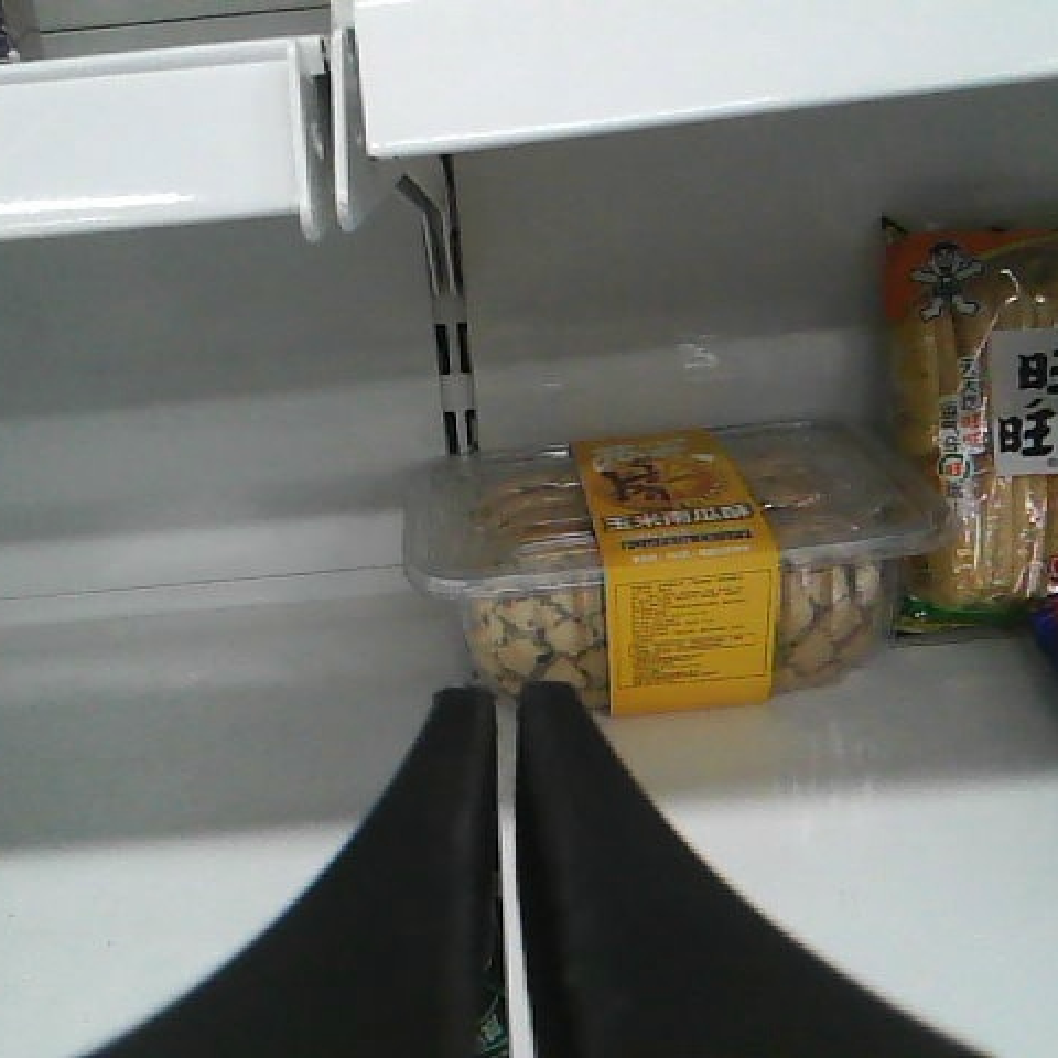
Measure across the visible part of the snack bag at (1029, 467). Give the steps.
Actual size ≈ 17.4 cm
Opposite edges: (1020, 233), (1035, 599)
Apparent size = √((1035 − 1020)² + (599 − 233)²) = 366 px
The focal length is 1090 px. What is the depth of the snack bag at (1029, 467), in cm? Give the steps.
Distance from the camera = focal length × actual size ÷ apparent size = 1090 × 17.4 ÷ 366 = 51.8 cm
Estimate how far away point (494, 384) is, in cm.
58.5
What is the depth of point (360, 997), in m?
0.063
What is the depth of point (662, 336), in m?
0.574
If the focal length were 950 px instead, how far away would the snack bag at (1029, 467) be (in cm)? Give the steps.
Distance from the camera = focal length × actual size ÷ apparent size = 950 × 17.4 ÷ 366 = 45.2 cm
